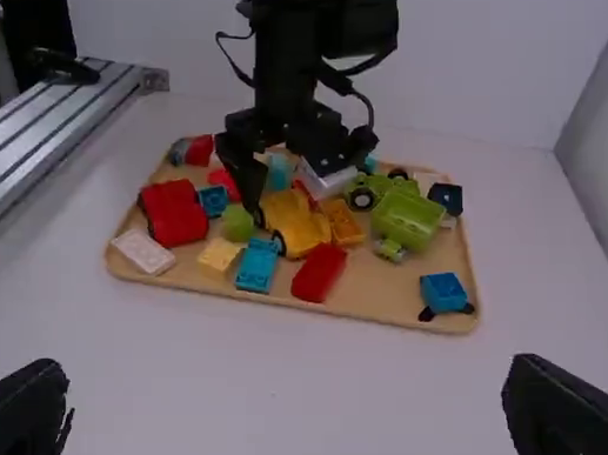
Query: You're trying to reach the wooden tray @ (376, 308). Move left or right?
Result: Right.
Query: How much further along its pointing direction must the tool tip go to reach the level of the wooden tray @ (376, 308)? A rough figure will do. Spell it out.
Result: Two hundred ninety-two millimetres.
